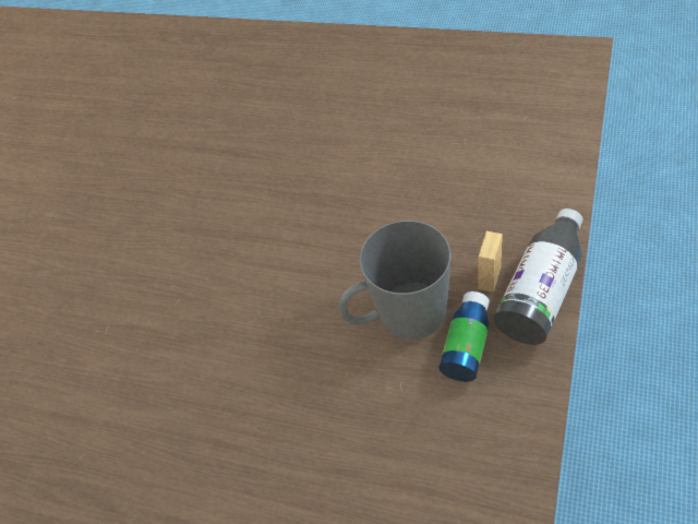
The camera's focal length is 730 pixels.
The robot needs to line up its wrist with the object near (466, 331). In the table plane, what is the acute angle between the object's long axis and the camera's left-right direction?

72°

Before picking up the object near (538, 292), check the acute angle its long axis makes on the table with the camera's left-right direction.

61°

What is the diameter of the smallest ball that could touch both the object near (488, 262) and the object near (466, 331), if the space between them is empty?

3 cm

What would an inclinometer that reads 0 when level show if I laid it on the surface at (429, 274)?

84°

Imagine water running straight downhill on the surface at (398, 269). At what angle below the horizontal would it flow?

85°

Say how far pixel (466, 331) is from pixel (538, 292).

9 cm

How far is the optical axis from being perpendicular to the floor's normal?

53°

